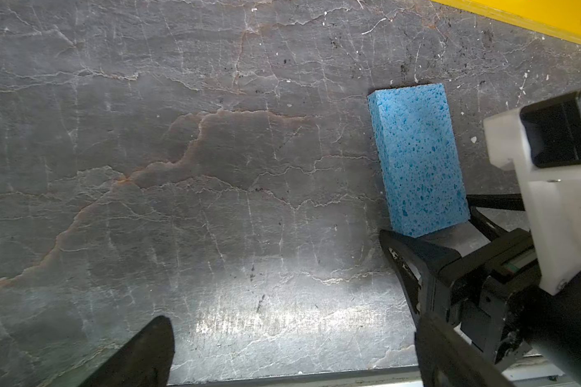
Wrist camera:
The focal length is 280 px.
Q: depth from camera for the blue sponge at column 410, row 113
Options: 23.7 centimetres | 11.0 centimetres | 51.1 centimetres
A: 23.7 centimetres
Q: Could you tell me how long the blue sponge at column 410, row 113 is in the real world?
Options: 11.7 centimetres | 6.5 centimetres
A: 11.7 centimetres
